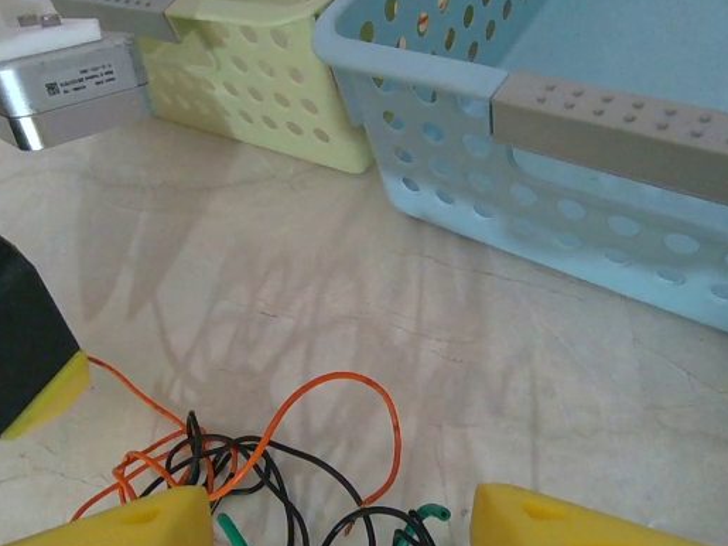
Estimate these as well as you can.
from the camera's view, the blue basket seen at <420, 40> is, relative to the yellow basket seen at <245, 77>, on the right.
Gripper direction (vertical, image) to get away from the blue basket seen at <420, 40>: down.
